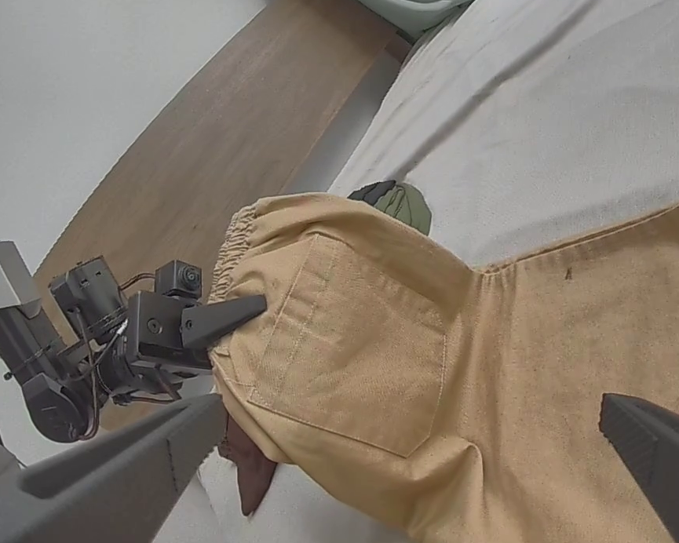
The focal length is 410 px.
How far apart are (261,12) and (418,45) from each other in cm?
53.0

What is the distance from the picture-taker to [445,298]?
0.33 metres

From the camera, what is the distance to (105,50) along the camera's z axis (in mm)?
956

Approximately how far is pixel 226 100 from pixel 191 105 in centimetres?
9.8

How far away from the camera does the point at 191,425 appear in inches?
3.73

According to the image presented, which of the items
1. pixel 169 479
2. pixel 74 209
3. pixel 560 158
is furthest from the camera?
pixel 74 209

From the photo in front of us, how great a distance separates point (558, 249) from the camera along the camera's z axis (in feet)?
0.97

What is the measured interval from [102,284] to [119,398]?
0.324 ft

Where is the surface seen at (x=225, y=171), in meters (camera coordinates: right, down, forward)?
(-0.303, -0.253, 1.043)

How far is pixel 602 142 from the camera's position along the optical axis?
30.6 centimetres

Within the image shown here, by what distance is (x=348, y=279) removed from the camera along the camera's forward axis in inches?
11.28

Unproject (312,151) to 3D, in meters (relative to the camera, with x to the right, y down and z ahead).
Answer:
(-0.084, -0.347, 1.169)

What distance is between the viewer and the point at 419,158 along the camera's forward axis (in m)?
0.66

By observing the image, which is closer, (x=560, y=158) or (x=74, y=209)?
(x=560, y=158)

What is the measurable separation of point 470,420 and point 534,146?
0.29 meters

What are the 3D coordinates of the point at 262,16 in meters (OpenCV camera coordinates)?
(-0.264, -0.771, 1.111)

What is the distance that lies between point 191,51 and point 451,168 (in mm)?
917

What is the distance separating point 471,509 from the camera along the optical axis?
0.813 ft

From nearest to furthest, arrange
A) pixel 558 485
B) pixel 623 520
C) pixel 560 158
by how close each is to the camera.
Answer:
1. pixel 623 520
2. pixel 558 485
3. pixel 560 158

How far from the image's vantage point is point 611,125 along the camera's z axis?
30.4 cm

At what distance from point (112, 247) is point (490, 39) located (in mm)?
972

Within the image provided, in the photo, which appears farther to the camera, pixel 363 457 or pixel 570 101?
pixel 570 101
